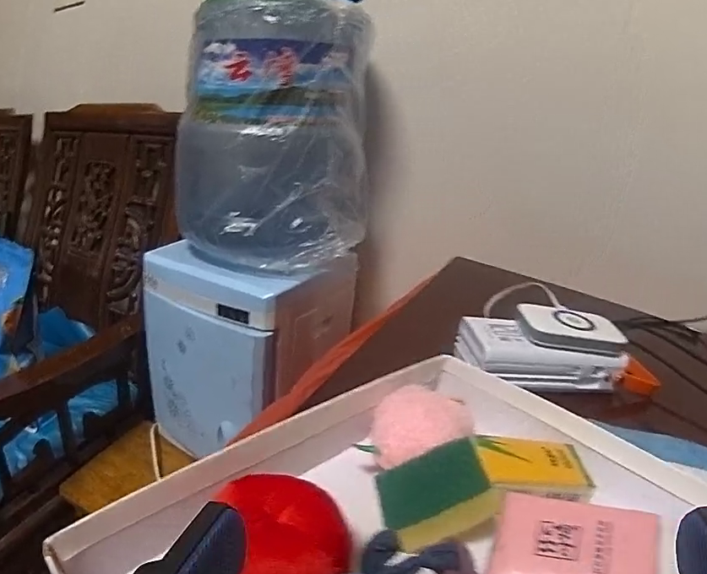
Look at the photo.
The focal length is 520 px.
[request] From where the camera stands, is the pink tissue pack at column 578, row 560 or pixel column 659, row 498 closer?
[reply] the pink tissue pack at column 578, row 560
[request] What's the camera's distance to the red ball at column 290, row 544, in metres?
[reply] around 0.195m
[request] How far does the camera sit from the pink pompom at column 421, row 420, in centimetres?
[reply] around 29.4cm
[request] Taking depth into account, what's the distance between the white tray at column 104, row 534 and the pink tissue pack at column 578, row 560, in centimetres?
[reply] around 20.9cm
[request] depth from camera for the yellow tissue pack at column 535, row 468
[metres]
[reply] around 0.277m
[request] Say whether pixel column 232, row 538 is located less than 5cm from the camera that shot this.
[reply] no
